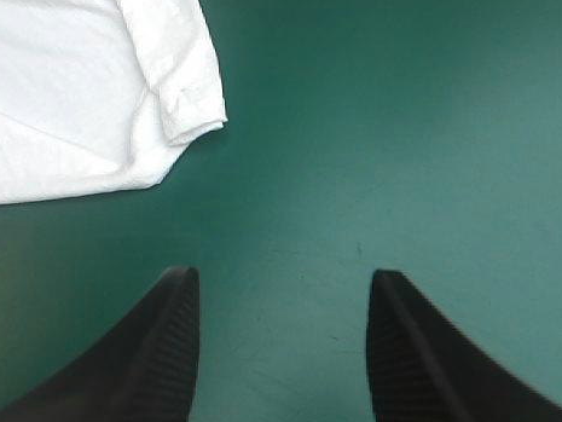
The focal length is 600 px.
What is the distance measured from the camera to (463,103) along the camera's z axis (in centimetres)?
47.7

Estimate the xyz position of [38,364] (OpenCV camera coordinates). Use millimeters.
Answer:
(-169, 106, 431)

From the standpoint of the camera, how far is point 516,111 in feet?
1.546

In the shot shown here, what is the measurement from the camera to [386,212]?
452mm

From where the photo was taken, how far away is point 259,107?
48.6 centimetres

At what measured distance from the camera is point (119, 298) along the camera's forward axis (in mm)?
443

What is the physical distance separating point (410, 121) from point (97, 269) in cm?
26.7

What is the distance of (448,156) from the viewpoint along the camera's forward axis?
0.463 metres

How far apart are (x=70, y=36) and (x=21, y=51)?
0.044 meters

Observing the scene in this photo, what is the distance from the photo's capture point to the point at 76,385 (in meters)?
0.079

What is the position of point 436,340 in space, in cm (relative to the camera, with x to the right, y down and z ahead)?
(2.3, 1.9, 9.3)

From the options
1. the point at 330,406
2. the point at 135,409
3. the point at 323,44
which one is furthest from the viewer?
the point at 323,44

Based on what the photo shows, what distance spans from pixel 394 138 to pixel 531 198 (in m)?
0.109

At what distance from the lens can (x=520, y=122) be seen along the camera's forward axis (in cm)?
46.9

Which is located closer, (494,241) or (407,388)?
(407,388)

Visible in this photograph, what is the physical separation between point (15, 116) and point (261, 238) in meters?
0.233

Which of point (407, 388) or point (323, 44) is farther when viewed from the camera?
point (323, 44)

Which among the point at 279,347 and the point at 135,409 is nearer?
the point at 135,409

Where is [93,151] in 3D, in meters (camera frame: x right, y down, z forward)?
(-0.151, -0.048, 0.478)

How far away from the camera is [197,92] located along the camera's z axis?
461 mm

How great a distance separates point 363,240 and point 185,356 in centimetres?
34.7

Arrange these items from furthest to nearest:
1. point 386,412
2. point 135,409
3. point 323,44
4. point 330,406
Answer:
point 323,44 > point 330,406 > point 386,412 > point 135,409

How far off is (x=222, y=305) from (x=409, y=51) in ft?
0.846
